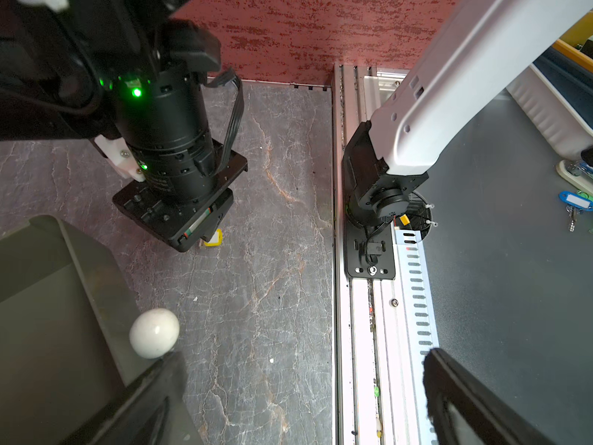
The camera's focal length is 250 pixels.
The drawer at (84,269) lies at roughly 15.7 cm from the camera.
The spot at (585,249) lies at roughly 38.2 cm from the camera.
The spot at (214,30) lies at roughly 47.1 cm from the camera.
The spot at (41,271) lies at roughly 19.5 cm from the camera.
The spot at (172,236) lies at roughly 19.8 cm from the camera.
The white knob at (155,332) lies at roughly 15.8 cm from the camera.
